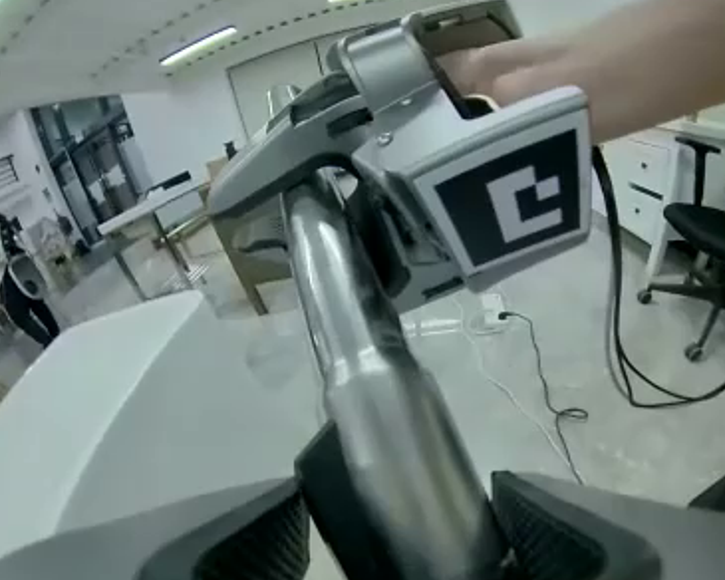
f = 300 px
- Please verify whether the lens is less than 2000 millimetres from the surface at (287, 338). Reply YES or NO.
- YES.
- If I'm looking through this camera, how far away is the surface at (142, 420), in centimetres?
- 42.1 centimetres or so.
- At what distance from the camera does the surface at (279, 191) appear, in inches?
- Looks like 6.1 inches.
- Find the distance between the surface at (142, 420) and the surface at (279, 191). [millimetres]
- Estimated: 498 millimetres.
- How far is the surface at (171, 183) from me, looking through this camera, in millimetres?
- Close to 1772 millimetres.
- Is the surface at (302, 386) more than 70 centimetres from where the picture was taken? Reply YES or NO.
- YES.
